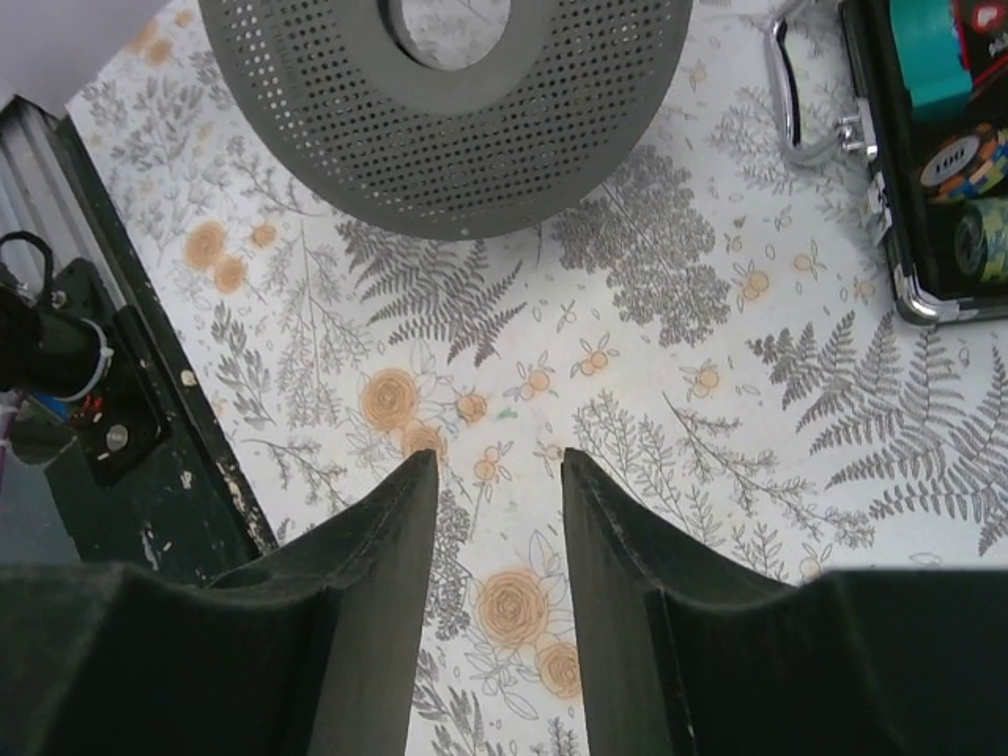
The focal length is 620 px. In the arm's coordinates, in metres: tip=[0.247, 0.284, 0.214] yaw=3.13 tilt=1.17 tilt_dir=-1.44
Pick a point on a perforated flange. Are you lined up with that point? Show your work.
Perforated flange: pixel (478, 150)
Where the gripper would land if lowered vertically: (622, 518)
Gap right in the picture: about -0.038 m
Gap up in the picture: about 0.153 m
Picture right, in the arm's axes = (cos(yaw), sin(yaw)) = (cos(3.13), sin(3.13)) = (-1.000, 0.012)
Picture up, in the arm's axes = (-sin(yaw), cos(yaw)) = (-0.012, -1.000)
Move = gap right * picture right + gap up * picture up = -0.038 * (-1.000, 0.012) + 0.153 * (-0.012, -1.000) = (0.036, -0.153) m
Target = tip + move = (0.247, 0.284) + (0.036, -0.153) = (0.283, 0.131) m
Length of the move = sqrt(0.036^2 + (-0.153)^2) = 0.157 m
Lined up (within 0.02 m)? 0.157 >= 0.02, so no
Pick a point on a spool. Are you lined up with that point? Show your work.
Spool: pixel (982, 232)
Where the gripper would land if lowered vertically: (622, 518)
Gap right in the picture: about 0.169 m
Gap up in the picture: about 0.114 m
Picture right, in the arm's axes = (cos(yaw), sin(yaw)) = (cos(3.13), sin(3.13)) = (-1.000, 0.012)
Picture up, in the arm's axes = (-sin(yaw), cos(yaw)) = (-0.012, -1.000)
Move = gap right * picture right + gap up * picture up = 0.169 * (-1.000, 0.012) + 0.114 * (-0.012, -1.000) = (-0.170, -0.112) m
Target = tip + move = (0.247, 0.284) + (-0.170, -0.112) = (0.077, 0.172) m
Length of the move = sqrt((-0.170)^2 + (-0.112)^2) = 0.204 m
Lined up (within 0.02 m)? 0.204 >= 0.02, so no
